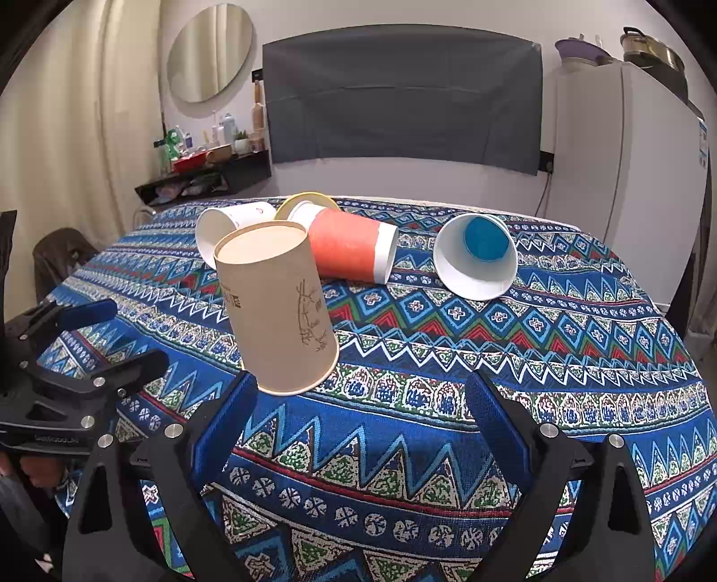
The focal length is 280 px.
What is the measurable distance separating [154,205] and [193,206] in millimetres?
848

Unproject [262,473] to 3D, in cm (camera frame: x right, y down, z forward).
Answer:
(-4.9, 9.0, 11.4)

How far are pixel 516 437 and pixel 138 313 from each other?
32.8 cm

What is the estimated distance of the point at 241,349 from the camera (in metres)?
0.15

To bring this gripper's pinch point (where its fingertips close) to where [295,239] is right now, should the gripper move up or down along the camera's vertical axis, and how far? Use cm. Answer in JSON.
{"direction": "up", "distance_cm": 6.6}

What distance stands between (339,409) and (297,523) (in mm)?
71

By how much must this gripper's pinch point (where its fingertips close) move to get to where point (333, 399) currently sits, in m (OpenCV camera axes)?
(-0.016, 0.024, 0.026)

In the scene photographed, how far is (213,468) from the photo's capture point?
0.207 ft

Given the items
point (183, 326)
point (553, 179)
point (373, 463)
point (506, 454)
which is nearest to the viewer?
point (506, 454)

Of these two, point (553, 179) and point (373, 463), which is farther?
point (553, 179)

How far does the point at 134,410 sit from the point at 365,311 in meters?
0.20

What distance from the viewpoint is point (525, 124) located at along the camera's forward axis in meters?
0.78

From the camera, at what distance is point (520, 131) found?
2.628 ft

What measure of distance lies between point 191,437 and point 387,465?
0.10 meters

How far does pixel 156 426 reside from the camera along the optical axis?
0.13 meters

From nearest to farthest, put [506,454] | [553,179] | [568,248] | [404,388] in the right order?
[506,454] < [404,388] < [568,248] < [553,179]

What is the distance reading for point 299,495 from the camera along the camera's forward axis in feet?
0.35

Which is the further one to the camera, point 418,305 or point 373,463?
point 418,305

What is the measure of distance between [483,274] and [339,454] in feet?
0.71

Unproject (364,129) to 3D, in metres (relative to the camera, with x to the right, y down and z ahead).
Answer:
(0.029, -0.672, 0.947)

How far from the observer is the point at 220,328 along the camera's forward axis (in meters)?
0.21

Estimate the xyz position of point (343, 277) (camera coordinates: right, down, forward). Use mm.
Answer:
(-12, -18, 245)

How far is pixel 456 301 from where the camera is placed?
0.23 m

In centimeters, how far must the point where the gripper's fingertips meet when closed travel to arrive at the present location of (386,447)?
4.4

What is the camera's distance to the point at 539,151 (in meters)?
0.82

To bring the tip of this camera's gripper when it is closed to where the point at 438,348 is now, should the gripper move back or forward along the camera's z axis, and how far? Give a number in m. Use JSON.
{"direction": "forward", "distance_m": 0.057}

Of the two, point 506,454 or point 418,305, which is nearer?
point 506,454
